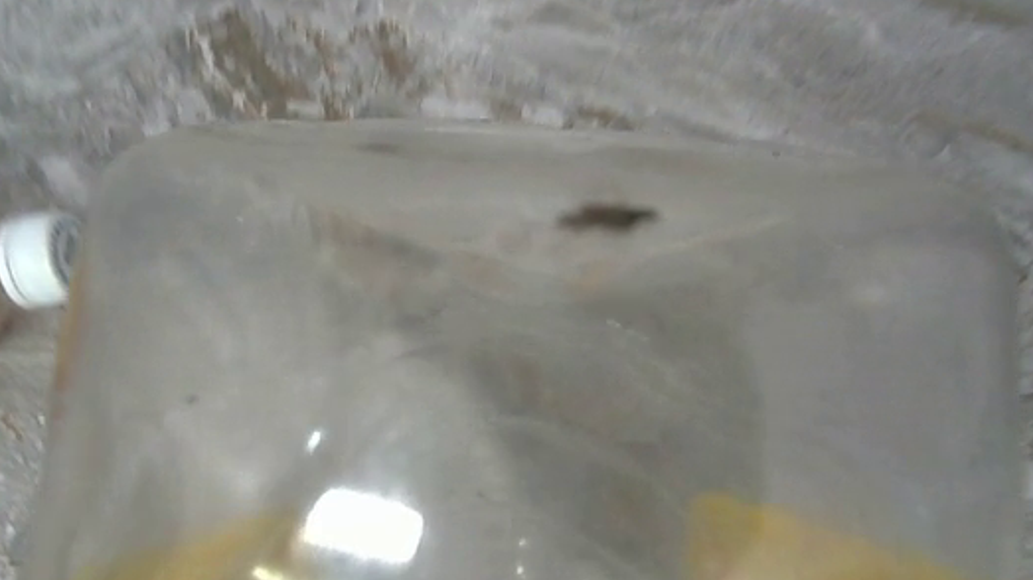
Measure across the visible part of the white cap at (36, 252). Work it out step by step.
Real size ≈ 3.0 cm
Opposite edges: (36, 214), (36, 308)
Size in the image = 308 − 214 = 94 px
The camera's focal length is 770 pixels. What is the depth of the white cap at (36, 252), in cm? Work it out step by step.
Distance = focal length × real size ÷ size in the image = 770 × 3.0 ÷ 94 = 24.6 cm
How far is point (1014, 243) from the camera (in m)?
0.27
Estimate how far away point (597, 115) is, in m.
0.30
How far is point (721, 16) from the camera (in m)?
0.31
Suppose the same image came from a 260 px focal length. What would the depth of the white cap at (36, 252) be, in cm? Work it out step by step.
Distance = focal length × real size ÷ size in the image = 260 × 3.0 ÷ 94 = 8.3 cm
